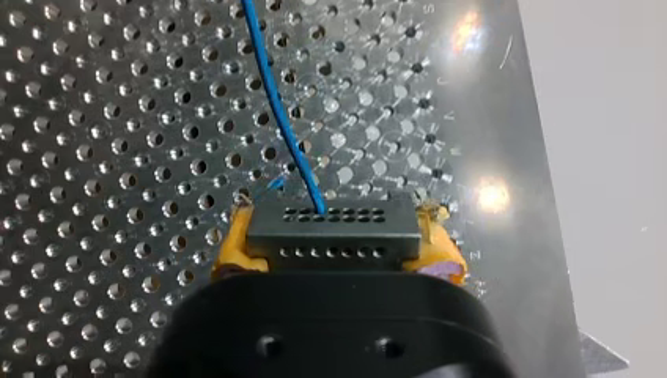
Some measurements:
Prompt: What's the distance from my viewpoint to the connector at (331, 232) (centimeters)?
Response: About 11.6 cm

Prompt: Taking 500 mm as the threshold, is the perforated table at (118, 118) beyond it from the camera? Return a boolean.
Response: False

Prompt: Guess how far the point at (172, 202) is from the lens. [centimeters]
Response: About 27.7 cm

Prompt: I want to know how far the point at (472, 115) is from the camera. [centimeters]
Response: About 27.7 cm

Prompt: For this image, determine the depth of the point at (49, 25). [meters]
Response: About 0.276 m

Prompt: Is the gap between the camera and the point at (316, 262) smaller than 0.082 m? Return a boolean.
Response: False

